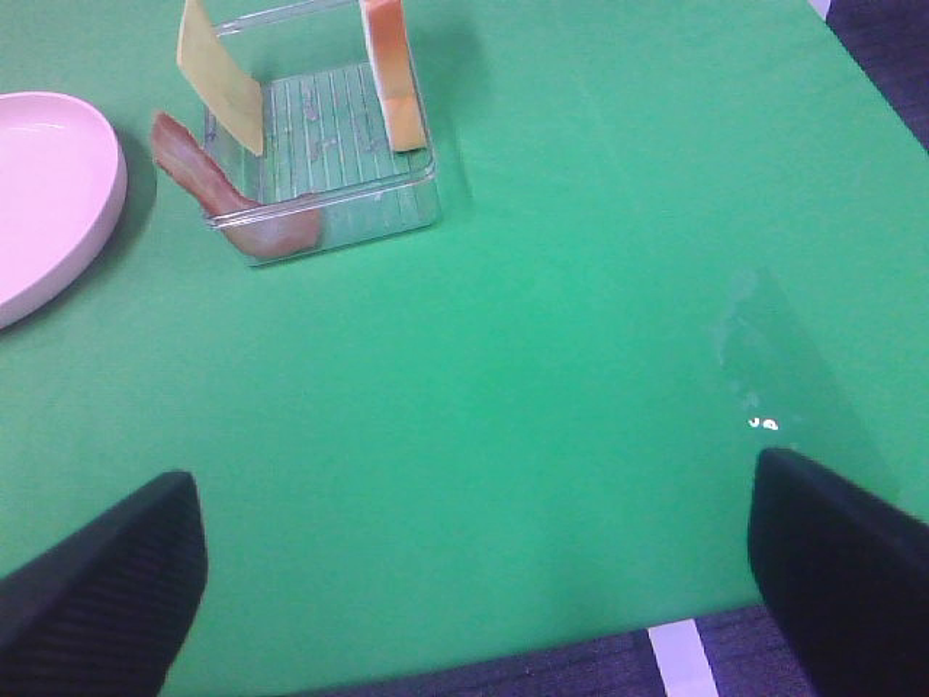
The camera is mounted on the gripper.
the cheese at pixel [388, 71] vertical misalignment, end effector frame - Up 58 mm.
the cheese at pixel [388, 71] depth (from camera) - 410 mm.
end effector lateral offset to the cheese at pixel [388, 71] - Left 36 mm.
